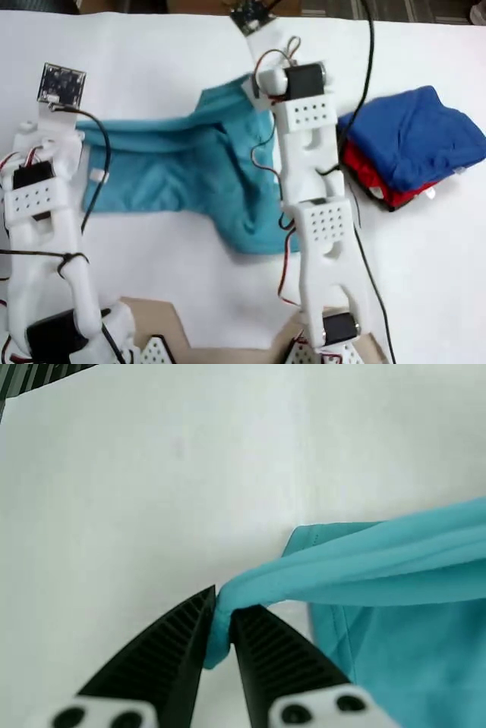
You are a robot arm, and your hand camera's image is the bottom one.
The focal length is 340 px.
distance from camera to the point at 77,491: 14.0 inches
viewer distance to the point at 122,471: 13.4 inches
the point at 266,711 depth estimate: 3.1 inches
